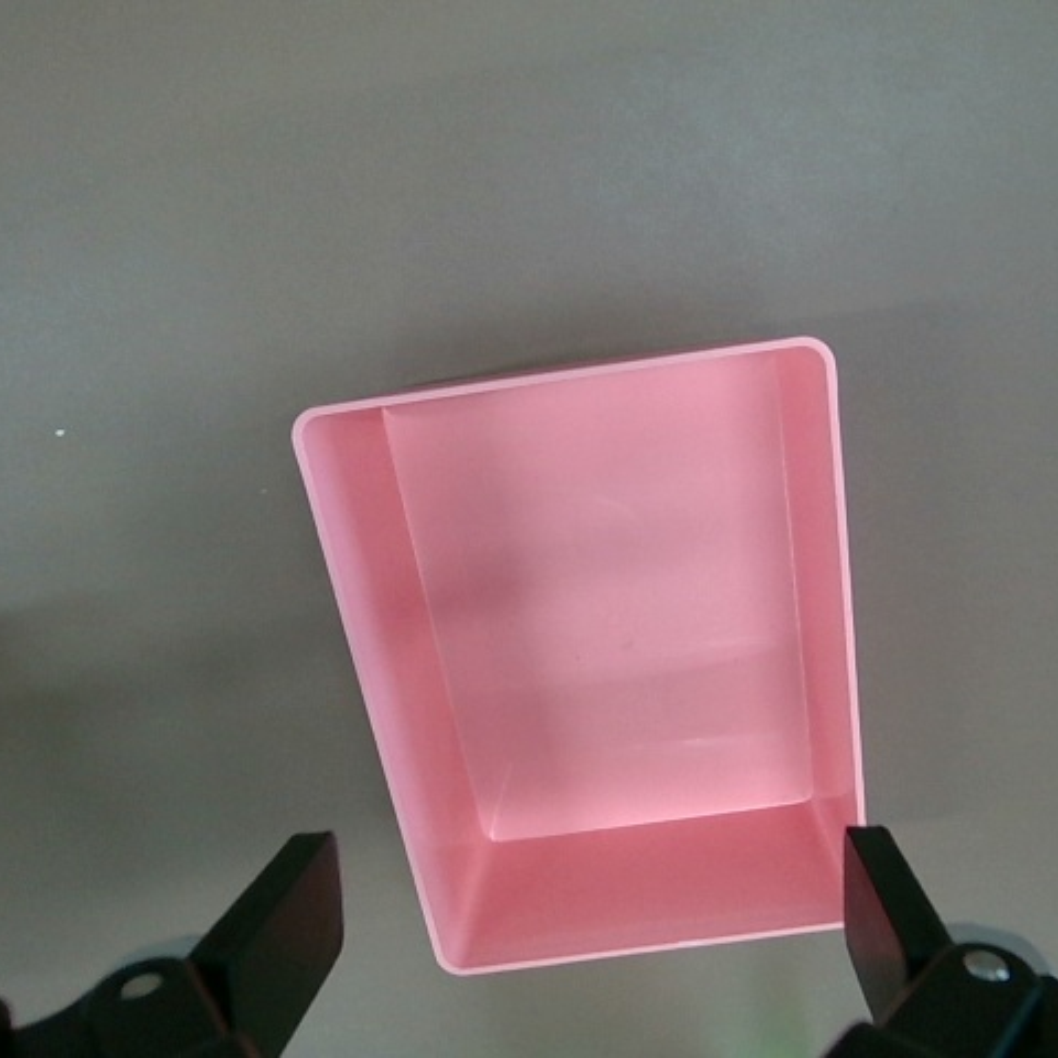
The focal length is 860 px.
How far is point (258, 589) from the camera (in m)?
0.499
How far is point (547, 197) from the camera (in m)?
0.436
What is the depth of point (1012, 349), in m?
0.465
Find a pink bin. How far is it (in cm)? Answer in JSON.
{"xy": [587, 560], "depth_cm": 49.9}
